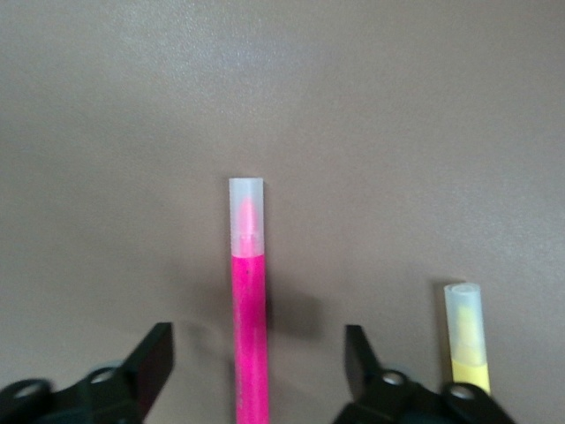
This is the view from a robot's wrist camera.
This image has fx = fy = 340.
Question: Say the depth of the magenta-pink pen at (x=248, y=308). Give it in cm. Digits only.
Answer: 15.4

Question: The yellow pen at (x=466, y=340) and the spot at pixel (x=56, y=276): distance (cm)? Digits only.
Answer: 19.9

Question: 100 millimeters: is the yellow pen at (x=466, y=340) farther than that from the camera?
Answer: yes

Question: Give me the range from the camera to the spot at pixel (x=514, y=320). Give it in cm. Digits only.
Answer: 16.3

